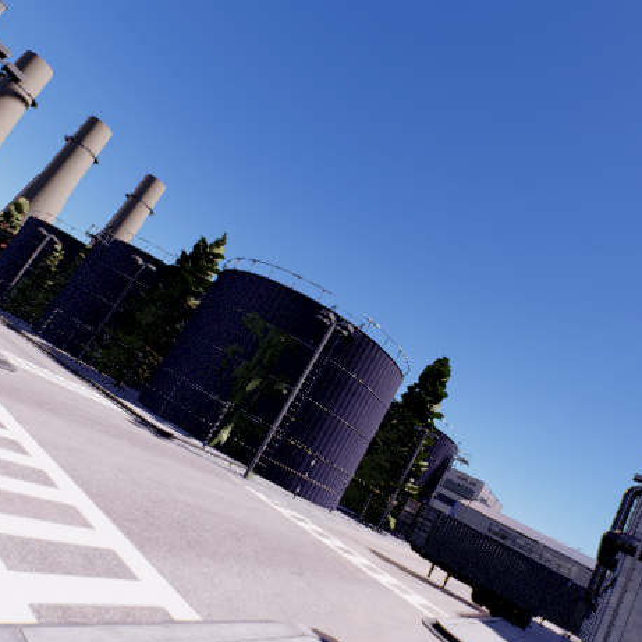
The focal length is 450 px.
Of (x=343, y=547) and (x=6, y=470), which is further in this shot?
(x=343, y=547)

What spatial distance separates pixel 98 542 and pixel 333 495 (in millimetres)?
28277

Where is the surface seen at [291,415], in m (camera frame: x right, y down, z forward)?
(-2.01, 6.56, 29.64)

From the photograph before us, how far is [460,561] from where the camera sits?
23.6 metres

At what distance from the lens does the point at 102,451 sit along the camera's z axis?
476 inches

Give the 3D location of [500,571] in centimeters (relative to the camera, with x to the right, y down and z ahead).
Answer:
(1034, 1453, 2419)

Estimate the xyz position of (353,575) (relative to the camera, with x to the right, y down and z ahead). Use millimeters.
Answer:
(1063, 8631, 14152)

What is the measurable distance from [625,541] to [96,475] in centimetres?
2468

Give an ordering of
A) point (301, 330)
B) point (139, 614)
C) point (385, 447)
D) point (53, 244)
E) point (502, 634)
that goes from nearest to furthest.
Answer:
1. point (139, 614)
2. point (502, 634)
3. point (301, 330)
4. point (385, 447)
5. point (53, 244)

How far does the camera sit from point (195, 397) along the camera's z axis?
29.9 m

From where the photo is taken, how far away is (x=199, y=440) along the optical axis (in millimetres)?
27850

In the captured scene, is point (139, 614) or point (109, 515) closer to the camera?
point (139, 614)

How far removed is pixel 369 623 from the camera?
9845 mm

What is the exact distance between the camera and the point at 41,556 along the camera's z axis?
204 inches

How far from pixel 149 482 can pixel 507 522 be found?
72037mm

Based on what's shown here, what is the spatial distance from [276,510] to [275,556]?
8163mm

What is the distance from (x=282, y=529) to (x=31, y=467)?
376 inches

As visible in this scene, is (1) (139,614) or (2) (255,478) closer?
(1) (139,614)

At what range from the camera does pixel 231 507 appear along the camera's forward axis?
46.8ft

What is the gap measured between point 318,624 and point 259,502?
11276mm

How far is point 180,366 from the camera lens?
105ft

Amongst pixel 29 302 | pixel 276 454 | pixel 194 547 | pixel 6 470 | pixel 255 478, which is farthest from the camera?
pixel 29 302

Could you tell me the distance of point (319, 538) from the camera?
59.0 ft
